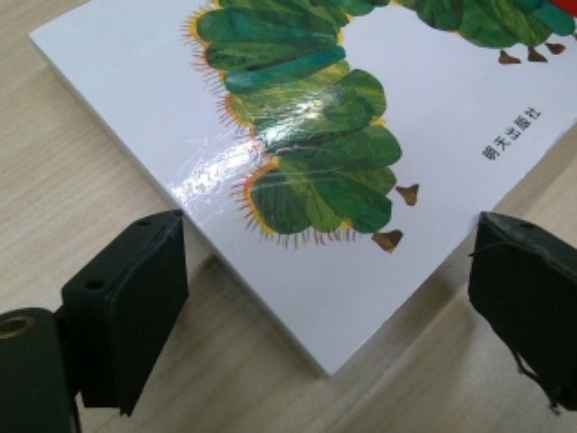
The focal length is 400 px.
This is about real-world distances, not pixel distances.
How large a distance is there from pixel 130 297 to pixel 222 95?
0.06m

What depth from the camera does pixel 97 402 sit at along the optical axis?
0.06m

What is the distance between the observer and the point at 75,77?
102mm

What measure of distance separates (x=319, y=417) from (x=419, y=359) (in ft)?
0.10

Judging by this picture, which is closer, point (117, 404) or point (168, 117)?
point (117, 404)

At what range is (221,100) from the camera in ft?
0.33

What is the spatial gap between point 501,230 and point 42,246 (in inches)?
4.57

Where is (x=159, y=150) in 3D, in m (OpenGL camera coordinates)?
(-0.031, 0.016, -0.095)

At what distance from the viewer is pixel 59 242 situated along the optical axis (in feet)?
0.36

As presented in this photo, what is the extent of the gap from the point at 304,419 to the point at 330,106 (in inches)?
3.03

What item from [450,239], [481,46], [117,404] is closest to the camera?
[117,404]

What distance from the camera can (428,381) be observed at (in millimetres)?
98

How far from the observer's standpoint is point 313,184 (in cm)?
9.3

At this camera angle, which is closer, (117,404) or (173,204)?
(117,404)

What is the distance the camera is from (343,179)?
0.307ft

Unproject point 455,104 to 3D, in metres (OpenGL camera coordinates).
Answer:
(0.044, 0.029, -0.103)

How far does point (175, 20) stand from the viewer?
10.8cm

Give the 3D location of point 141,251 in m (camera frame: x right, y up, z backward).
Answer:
(-0.026, -0.006, -0.070)

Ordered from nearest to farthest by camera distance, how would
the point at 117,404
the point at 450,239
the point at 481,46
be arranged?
the point at 117,404, the point at 450,239, the point at 481,46

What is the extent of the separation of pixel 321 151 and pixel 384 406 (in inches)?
2.52

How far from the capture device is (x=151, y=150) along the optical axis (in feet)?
0.31

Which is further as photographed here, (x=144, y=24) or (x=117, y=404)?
(x=144, y=24)
